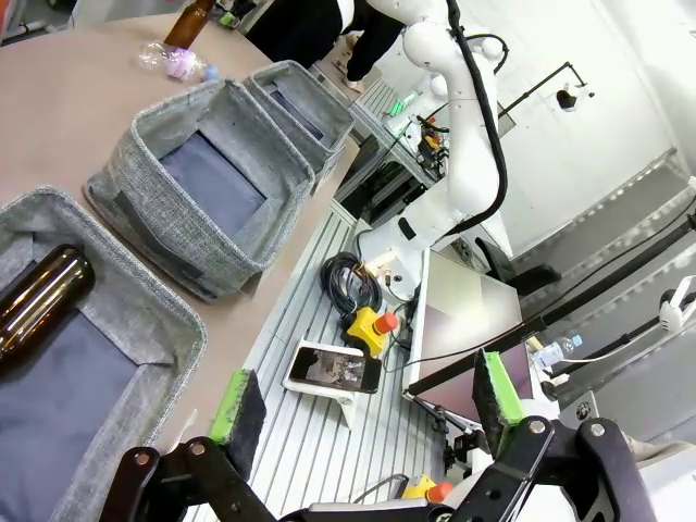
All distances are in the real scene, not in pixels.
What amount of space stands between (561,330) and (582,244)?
34.75 inches

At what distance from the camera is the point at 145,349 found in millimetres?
346

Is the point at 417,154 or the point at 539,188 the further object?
the point at 539,188

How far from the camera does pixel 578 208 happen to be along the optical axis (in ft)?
10.957

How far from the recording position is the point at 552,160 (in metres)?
3.154

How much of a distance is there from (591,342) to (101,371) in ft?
10.256

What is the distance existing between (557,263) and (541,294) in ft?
1.218

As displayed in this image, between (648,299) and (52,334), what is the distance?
10.605 feet

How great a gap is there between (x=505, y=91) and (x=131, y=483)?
3.538 m

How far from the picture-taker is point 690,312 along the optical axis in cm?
101.7

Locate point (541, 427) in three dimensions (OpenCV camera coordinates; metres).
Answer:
(0.052, 0.043, 0.092)

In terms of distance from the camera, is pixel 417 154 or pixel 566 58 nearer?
pixel 417 154

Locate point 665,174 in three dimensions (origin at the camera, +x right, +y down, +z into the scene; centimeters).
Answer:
(293.0, -86.1, 274.8)

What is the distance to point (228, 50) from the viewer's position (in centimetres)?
83.6

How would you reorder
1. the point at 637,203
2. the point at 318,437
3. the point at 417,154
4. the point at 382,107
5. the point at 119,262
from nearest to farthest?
the point at 119,262
the point at 318,437
the point at 417,154
the point at 382,107
the point at 637,203

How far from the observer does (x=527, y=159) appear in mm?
3215

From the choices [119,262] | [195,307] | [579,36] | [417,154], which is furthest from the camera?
[579,36]

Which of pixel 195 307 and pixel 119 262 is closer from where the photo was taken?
pixel 119 262

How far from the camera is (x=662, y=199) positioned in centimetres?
263.9

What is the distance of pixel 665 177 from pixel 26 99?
4.129 metres

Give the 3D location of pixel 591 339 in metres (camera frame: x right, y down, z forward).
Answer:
(1.853, 0.556, 2.598)

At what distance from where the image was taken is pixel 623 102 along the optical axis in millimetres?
2657

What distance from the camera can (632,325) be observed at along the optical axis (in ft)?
7.685
